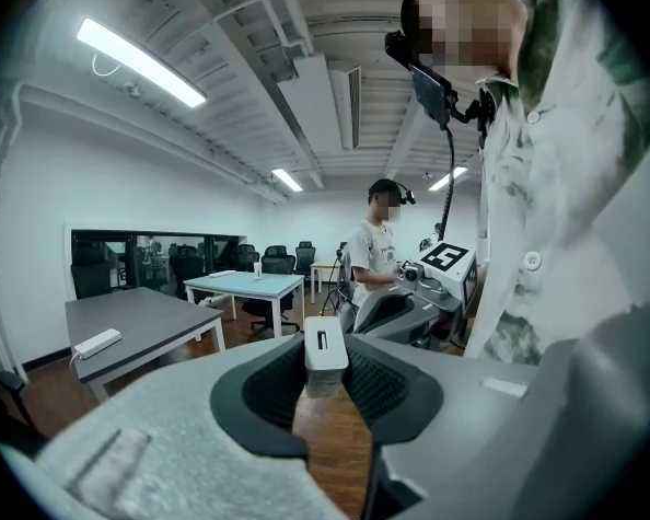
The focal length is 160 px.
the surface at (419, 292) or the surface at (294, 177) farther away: the surface at (294, 177)
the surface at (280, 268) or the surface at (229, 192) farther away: the surface at (229, 192)
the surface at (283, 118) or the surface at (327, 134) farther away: the surface at (327, 134)
